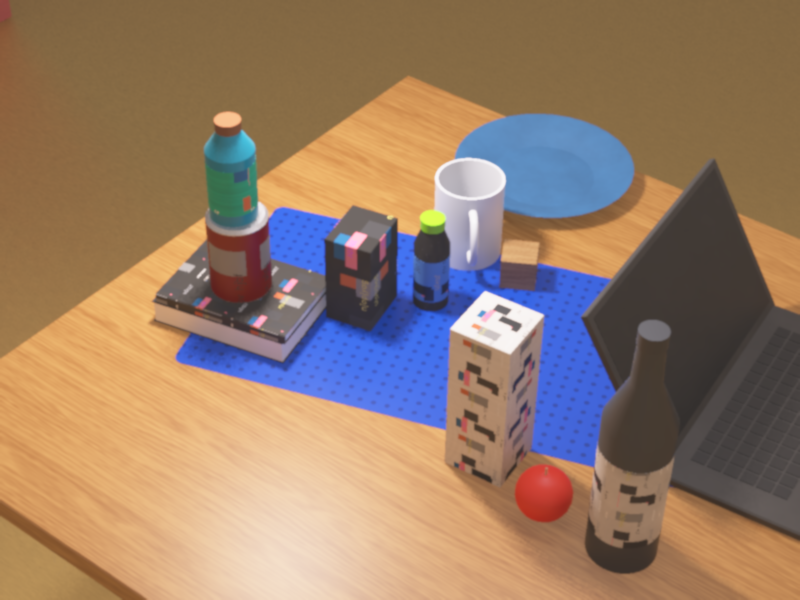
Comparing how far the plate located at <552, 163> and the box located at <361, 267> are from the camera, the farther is the plate.
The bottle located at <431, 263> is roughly 0.04 metres across.
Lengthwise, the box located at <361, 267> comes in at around 0.15 metres.
